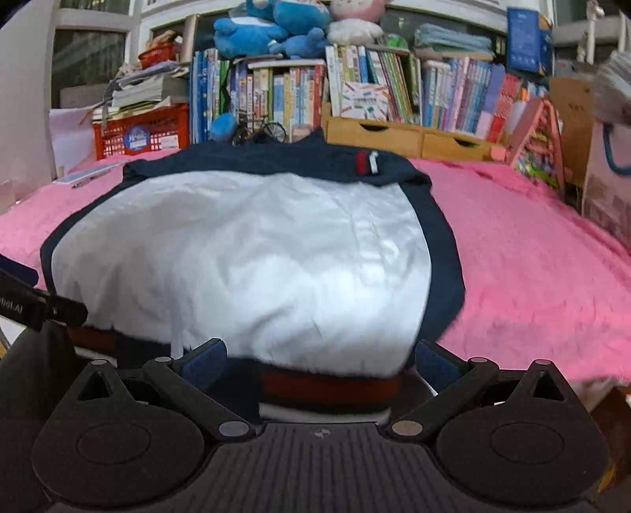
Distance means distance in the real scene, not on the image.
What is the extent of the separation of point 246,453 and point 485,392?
64 mm

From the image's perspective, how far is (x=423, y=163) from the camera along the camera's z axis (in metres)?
0.60

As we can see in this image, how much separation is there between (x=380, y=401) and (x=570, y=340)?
16.8 cm

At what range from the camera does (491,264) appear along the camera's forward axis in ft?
0.74

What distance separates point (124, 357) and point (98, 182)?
44.5cm

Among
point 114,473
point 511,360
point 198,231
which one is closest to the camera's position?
point 114,473

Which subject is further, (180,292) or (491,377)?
(180,292)

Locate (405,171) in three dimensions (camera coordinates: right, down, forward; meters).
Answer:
(0.117, -0.142, 0.389)

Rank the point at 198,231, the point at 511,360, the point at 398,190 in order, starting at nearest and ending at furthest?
the point at 511,360 → the point at 198,231 → the point at 398,190

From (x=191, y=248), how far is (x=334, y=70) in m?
0.67

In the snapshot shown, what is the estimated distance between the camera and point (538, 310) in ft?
0.59

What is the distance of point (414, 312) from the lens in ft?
0.58

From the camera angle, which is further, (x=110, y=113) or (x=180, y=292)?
(x=110, y=113)

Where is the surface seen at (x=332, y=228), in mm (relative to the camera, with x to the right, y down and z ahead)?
(8, -37, 247)

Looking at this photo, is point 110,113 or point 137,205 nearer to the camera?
point 137,205

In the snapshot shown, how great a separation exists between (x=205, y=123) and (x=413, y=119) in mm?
539

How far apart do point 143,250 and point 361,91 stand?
2.034 ft

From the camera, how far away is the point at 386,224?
257 mm

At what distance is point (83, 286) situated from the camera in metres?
0.19

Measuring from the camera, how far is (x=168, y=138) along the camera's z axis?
2.166 ft

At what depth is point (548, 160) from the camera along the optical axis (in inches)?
18.84

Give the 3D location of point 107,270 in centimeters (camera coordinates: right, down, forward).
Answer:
(-17.4, -0.2, 19.4)

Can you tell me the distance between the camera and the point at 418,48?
0.59 metres
